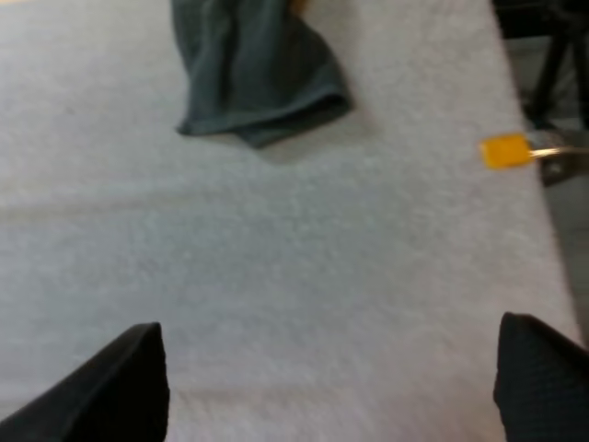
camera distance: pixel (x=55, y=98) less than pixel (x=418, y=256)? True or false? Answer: false
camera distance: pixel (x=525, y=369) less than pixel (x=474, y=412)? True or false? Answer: true
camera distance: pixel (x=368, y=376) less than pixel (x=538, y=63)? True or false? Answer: true
